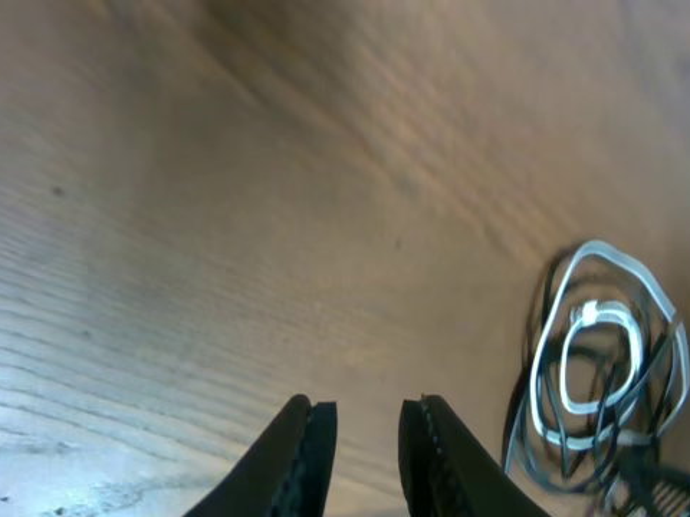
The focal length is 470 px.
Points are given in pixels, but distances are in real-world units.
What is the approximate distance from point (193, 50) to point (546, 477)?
0.39m

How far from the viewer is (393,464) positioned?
0.29 m

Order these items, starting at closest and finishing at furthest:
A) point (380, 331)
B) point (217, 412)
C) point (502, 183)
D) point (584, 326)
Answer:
point (217, 412) < point (380, 331) < point (502, 183) < point (584, 326)

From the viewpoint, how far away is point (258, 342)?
0.814 ft

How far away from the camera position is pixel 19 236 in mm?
198

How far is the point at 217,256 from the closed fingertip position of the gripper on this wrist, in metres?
0.16

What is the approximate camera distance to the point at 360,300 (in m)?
0.27

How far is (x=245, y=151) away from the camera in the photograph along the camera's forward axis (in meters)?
0.24

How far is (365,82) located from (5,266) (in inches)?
7.74

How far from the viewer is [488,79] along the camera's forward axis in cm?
30.8

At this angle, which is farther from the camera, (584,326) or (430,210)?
(584,326)

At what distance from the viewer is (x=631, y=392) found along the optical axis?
0.41 meters

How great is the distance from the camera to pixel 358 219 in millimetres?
270

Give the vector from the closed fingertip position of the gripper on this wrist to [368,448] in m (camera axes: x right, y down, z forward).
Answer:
(0.011, 0.082, 0.189)

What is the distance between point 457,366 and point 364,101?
0.597ft

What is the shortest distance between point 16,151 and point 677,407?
56.6 cm

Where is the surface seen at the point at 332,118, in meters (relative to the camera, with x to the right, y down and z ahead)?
(-0.006, -0.078, 0.259)

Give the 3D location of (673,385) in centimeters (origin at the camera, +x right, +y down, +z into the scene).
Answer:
(32.5, 12.6, 44.1)

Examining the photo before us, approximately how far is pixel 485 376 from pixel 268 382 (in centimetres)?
15.9

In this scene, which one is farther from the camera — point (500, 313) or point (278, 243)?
point (500, 313)

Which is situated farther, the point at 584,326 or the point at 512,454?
the point at 584,326

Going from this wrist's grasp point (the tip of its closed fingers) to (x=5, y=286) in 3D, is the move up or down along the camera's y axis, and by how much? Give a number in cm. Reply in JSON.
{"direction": "up", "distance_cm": 2.2}

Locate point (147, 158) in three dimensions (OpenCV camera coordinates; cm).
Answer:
(-9.0, -4.6, 21.8)

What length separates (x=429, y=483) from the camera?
0.08 metres

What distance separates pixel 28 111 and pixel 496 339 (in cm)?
29.7

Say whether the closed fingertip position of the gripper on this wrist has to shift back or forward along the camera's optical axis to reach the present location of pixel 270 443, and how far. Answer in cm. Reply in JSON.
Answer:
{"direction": "back", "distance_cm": 2.4}

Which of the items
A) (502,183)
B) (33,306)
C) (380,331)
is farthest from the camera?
(502,183)
